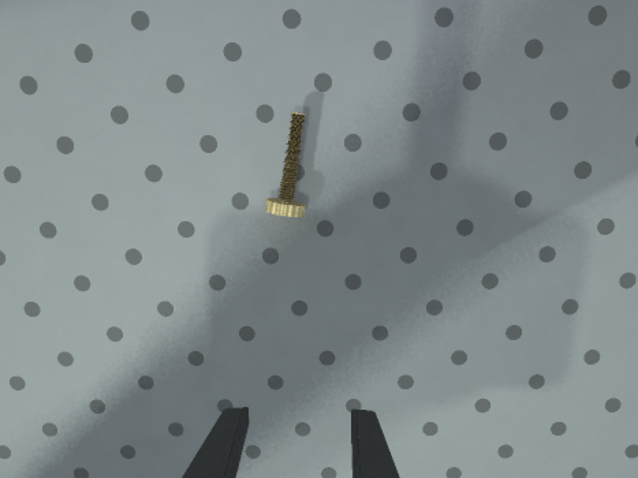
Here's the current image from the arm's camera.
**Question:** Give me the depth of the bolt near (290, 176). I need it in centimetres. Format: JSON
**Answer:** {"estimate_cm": 17.8}

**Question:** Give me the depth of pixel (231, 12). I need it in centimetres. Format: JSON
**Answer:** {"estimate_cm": 17.7}

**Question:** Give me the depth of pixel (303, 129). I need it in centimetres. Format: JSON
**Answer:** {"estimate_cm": 18.3}

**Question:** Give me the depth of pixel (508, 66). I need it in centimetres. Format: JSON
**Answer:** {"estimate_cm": 17.5}

